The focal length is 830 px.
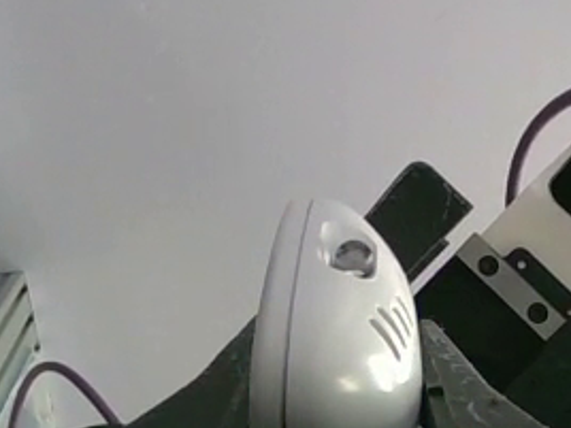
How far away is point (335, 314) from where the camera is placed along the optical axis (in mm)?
97

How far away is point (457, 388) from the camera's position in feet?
0.34

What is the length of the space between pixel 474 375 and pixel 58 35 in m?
0.65

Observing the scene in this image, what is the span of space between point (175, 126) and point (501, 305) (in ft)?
1.72

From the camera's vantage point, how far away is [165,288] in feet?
2.57

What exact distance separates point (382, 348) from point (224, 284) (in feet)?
2.28

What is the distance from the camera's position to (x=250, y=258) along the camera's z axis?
2.561ft

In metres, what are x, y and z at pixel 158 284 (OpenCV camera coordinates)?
(-0.116, 0.065, 0.782)

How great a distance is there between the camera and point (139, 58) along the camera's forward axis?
715 millimetres

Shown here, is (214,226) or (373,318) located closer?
(373,318)

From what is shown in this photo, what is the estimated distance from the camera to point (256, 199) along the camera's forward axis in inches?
30.02

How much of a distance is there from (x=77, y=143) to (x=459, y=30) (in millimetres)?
347

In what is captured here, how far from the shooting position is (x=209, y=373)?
11.1 centimetres

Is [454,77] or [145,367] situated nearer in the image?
[454,77]

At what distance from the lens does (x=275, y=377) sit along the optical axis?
0.09 m

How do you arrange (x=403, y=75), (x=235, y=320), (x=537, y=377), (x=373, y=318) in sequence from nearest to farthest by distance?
(x=373, y=318)
(x=537, y=377)
(x=403, y=75)
(x=235, y=320)

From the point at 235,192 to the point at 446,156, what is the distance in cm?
19.6

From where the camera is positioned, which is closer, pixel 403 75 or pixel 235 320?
pixel 403 75

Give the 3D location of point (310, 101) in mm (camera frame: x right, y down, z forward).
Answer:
(23, -100, 737)

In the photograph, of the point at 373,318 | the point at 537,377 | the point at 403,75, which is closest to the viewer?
the point at 373,318

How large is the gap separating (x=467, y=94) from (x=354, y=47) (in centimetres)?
11.2

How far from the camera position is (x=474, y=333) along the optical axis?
249 mm

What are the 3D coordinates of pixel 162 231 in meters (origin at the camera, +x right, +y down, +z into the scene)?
(-0.110, 0.016, 0.766)
